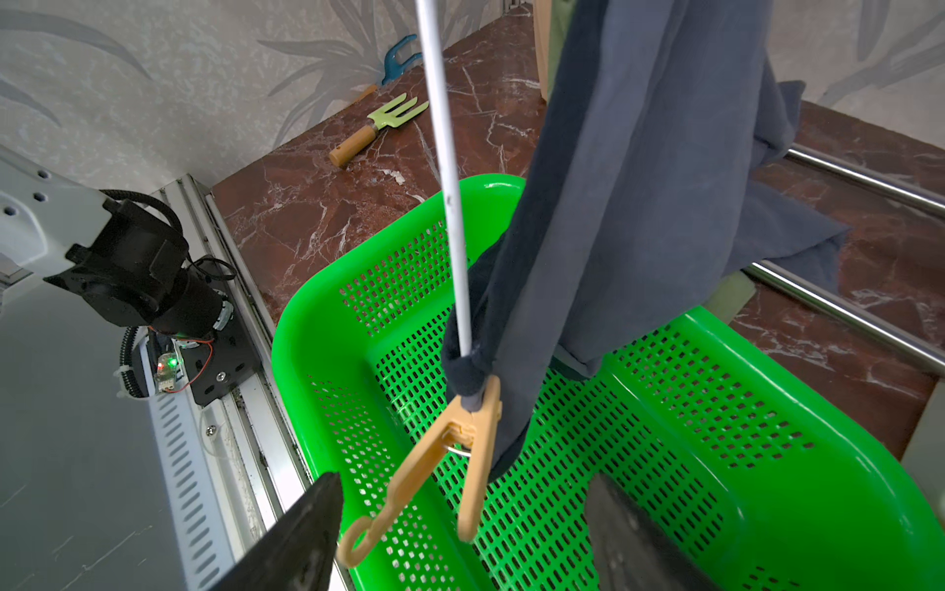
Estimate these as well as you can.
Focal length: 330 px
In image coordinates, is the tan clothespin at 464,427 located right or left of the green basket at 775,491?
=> left
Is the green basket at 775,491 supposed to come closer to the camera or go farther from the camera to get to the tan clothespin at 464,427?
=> closer
